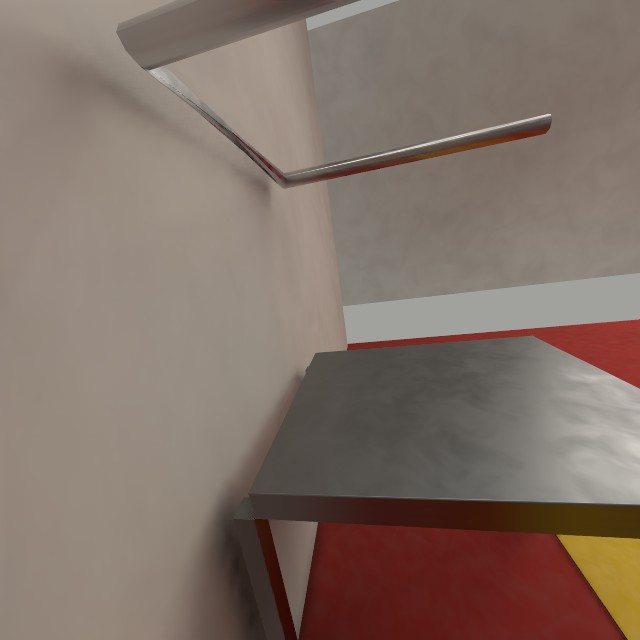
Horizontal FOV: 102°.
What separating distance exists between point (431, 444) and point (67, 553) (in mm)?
359

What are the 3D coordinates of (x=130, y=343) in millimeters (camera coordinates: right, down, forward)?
(-176, 22, 237)

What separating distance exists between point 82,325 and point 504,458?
0.44 meters

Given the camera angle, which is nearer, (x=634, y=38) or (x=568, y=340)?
(x=568, y=340)

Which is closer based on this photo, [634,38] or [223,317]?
[223,317]

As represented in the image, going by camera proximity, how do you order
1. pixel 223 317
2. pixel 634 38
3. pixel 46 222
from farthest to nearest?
pixel 634 38
pixel 223 317
pixel 46 222

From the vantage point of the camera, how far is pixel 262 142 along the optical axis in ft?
2.10

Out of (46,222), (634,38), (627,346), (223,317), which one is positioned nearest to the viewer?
(46,222)

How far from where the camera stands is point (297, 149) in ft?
3.41

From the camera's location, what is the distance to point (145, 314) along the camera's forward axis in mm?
256

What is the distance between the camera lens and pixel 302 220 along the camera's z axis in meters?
1.00

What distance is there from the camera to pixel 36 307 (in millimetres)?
172

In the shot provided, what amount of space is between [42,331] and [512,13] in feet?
16.50

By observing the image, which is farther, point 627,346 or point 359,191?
point 359,191

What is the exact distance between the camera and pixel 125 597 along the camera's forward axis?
8.25 inches

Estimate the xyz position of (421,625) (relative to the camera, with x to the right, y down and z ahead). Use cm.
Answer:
(21.5, 64.6, 54.0)

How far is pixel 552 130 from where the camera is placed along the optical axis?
3104mm

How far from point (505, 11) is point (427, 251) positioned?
2701 millimetres

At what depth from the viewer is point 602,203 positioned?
3.20 m

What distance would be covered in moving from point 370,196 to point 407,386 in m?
3.69

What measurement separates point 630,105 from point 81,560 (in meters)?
5.34

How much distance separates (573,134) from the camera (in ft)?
10.11

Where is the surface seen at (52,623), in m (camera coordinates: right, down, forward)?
(-0.172, 0.195, 0.164)
